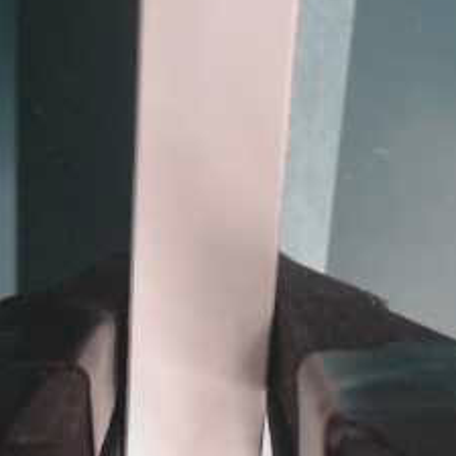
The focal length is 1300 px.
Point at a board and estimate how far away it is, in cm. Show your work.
Position in the image: (222, 45)
Edge pixels: (135, 198), (281, 203)
Size in pixels = sqrt((281 - 135)**2 + (203 - 198)**2) = 146 px
True size ~ 1.5 cm
Depth = focal length * true size / size in pixels = 1300 * 1.5 / 146 = 13.4 cm
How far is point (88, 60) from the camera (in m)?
0.170
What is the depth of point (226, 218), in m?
0.131
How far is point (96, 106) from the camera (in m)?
0.172
